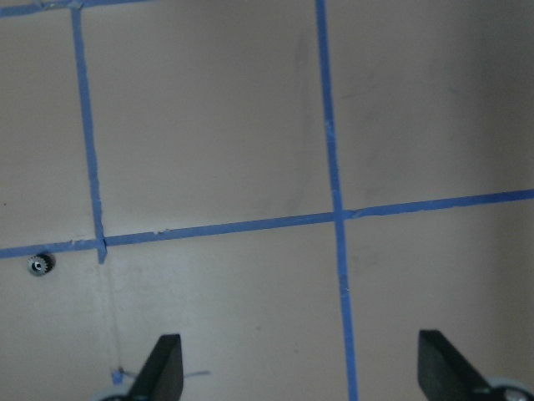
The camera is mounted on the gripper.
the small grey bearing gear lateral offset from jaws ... 245 mm to the left
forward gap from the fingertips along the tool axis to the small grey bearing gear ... 230 mm
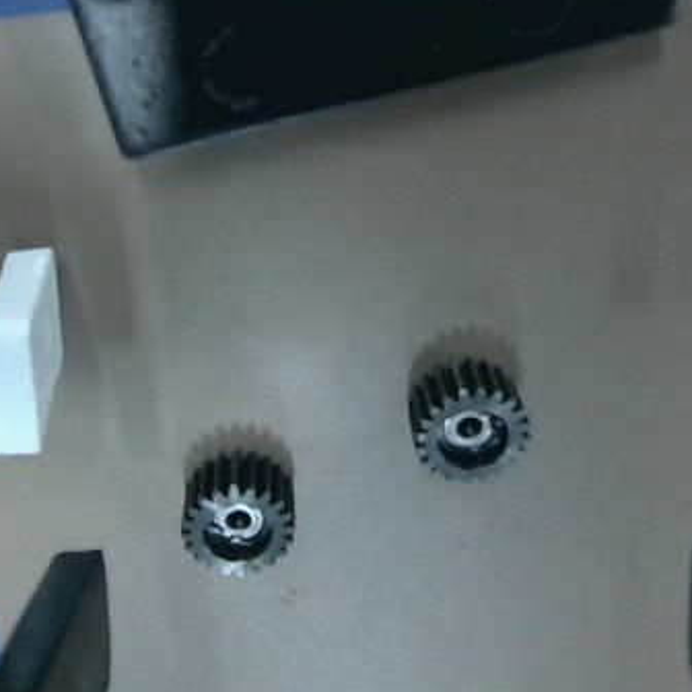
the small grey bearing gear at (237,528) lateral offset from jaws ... 29 mm to the left
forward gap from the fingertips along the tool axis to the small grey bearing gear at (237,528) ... 29 mm
